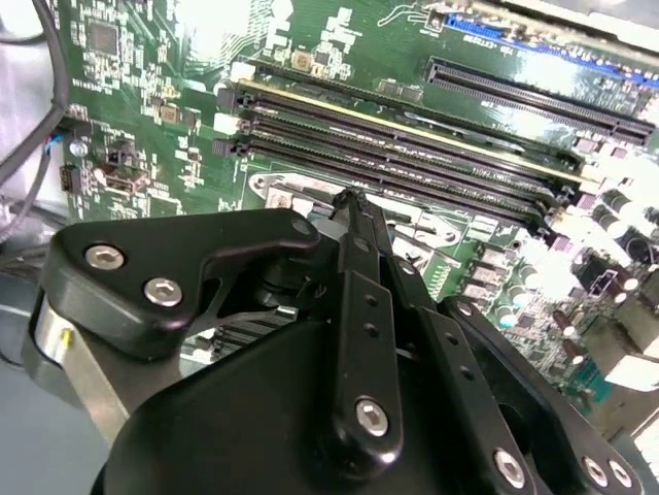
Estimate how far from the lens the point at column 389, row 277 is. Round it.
0.12 m
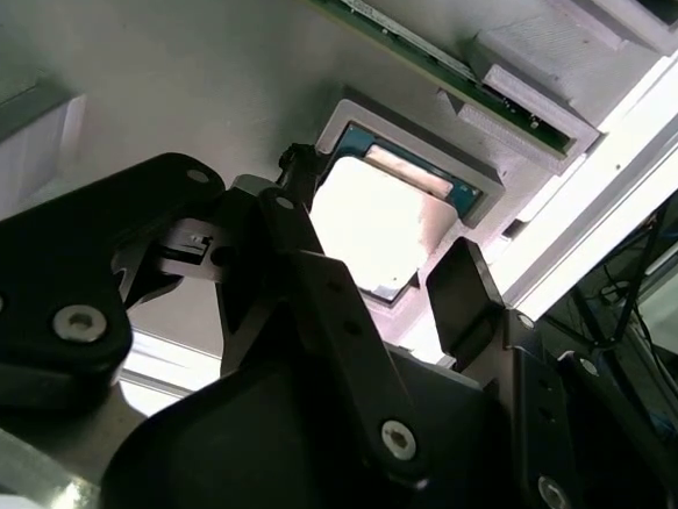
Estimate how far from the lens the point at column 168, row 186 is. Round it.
0.10 m
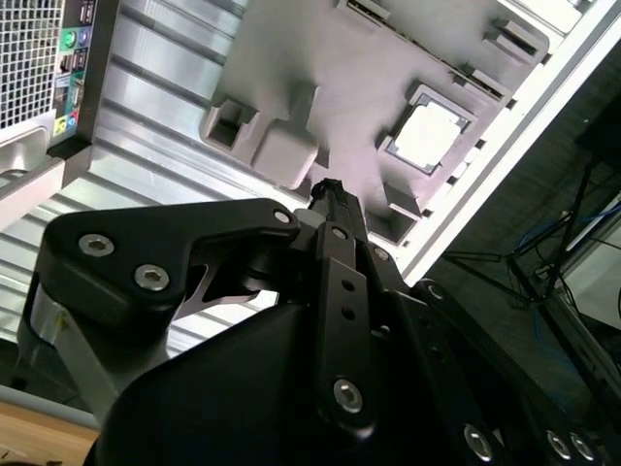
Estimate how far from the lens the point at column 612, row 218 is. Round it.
1.15 m
